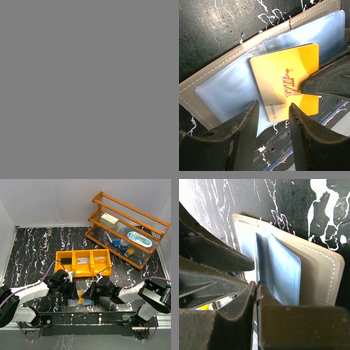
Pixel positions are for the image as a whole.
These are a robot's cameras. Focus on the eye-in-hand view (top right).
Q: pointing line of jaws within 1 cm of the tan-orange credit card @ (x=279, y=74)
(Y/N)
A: N
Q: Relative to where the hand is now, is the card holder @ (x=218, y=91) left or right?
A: left
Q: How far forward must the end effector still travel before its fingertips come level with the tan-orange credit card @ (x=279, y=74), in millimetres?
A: 10
